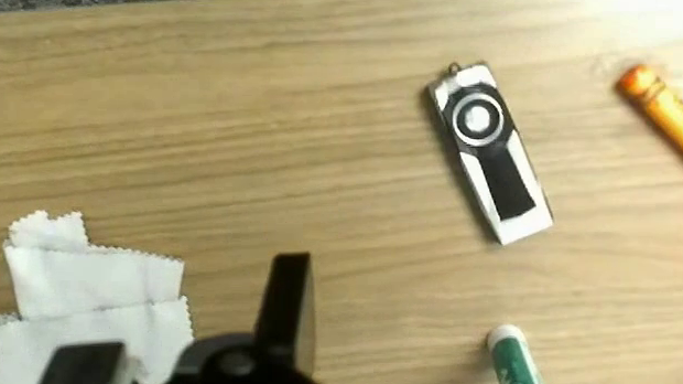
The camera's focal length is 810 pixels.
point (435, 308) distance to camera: 0.39 meters
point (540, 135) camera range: 0.37 meters
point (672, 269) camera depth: 0.37 meters
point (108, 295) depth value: 0.40 meters
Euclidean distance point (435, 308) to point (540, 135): 0.10 meters
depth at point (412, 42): 0.37 meters
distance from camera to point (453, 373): 0.39 meters
